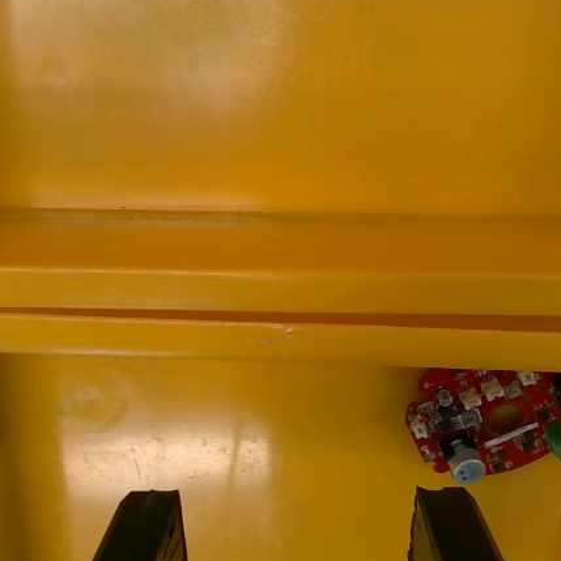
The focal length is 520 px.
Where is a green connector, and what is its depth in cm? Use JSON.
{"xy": [559, 437], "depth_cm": 25.2}
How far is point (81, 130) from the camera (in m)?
0.219
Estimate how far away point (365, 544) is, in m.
0.289
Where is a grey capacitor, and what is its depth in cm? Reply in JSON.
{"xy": [464, 466], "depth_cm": 24.4}
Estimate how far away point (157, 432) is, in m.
0.265
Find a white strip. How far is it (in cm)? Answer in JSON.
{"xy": [493, 442], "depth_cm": 25.9}
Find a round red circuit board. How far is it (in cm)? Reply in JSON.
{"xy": [504, 420], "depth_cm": 25.7}
